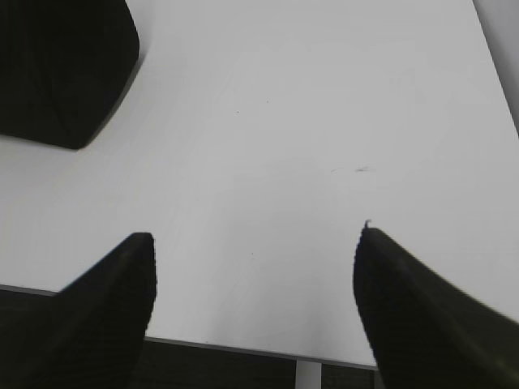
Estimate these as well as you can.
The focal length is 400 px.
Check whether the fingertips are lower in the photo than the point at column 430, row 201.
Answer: Yes.
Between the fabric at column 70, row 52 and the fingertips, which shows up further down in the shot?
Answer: In the shot, the fingertips appear further down.
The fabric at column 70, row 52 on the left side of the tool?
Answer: yes
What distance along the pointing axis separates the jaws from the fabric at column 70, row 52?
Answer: 0.232 metres along the approach axis.
